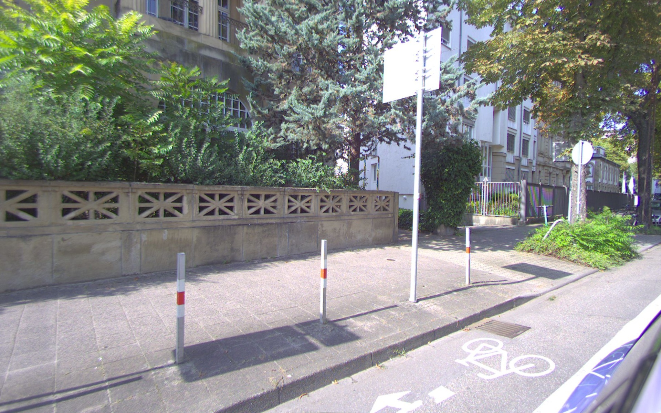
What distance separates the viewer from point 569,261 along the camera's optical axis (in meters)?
7.97

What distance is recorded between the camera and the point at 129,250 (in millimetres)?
5158

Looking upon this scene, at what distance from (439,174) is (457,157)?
72cm

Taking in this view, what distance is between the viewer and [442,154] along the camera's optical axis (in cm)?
1077

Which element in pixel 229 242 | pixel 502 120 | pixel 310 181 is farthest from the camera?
pixel 502 120

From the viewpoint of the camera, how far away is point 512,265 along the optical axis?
7377 mm

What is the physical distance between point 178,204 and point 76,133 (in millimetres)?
1672

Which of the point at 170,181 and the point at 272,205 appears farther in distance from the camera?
the point at 272,205

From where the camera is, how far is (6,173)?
166 inches

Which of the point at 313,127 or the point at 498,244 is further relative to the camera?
the point at 498,244

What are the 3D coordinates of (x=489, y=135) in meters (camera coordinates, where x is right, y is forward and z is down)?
(12.63, 26.48, -5.00)

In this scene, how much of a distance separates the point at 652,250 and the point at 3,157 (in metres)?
15.2

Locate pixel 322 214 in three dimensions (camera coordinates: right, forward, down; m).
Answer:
(-0.08, 7.76, 0.26)

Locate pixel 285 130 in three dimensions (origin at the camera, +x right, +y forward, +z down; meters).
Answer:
(-1.02, 8.51, -1.72)

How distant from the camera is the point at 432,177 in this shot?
11346 mm

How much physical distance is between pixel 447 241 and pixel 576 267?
319 centimetres

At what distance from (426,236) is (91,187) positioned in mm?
8907

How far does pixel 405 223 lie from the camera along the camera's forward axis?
43.7ft

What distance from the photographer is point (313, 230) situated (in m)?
7.51

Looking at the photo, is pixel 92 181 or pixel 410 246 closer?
pixel 92 181

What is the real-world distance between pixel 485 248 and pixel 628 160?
3551 inches

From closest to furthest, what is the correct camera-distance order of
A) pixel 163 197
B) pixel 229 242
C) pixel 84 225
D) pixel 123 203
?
pixel 84 225, pixel 123 203, pixel 163 197, pixel 229 242

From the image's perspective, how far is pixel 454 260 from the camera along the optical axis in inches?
297
